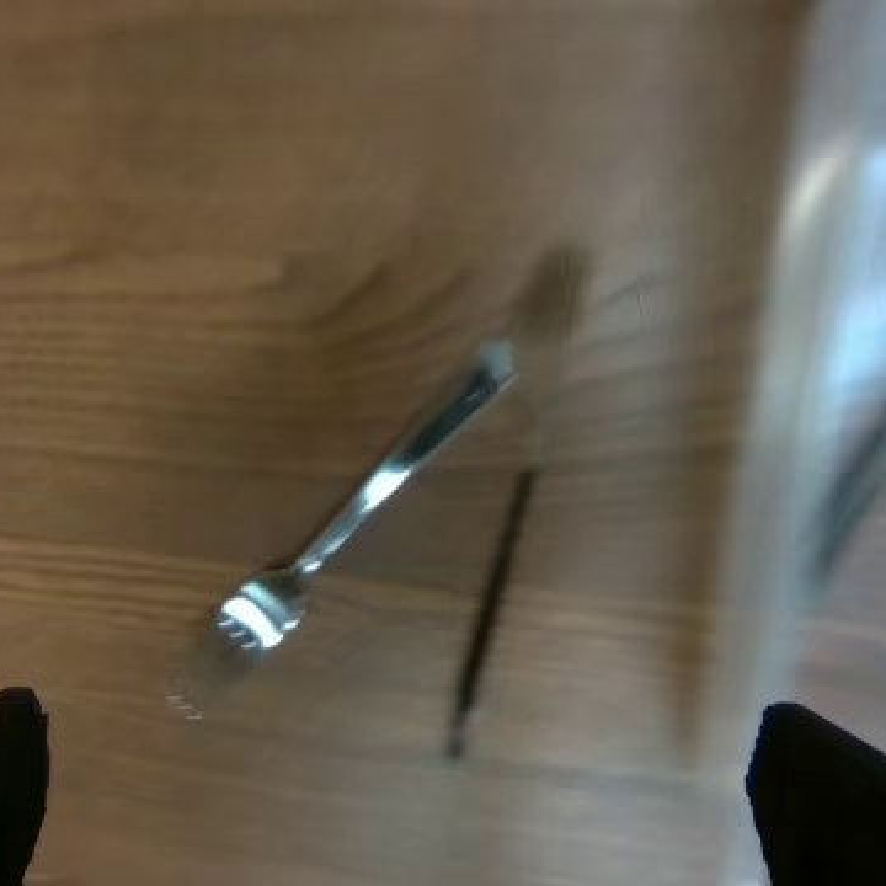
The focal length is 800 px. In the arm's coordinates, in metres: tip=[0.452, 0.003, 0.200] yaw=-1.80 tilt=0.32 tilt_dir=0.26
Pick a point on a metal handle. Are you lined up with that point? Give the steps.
Metal handle: pixel (486, 380)
Where the gripper would land: (488, 440)
Gap right in the picture ≈ -0.002 m
Gap up in the picture ≈ 0.022 m
Picture right, in the arm's axes = (cos(yaw), sin(yaw)) = (cos(-1.80), sin(-1.80)) = (-0.227, -0.974)
Picture up, in the arm's axes = (-sin(yaw), cos(yaw)) = (0.974, -0.227)
Move = gap right × picture right + gap up × picture up = -0.002 × (-0.227, -0.974) + 0.022 × (0.974, -0.227) = (0.022, -0.003) m
Target = tip + move = (0.452, 0.003) + (0.022, -0.003) = (0.474, 0.000) m
Distance to move = √(0.022² + (-0.003)²) = 0.022 m
Lined up (within 0.02 m)? 0.022 ≥ 0.02, so no
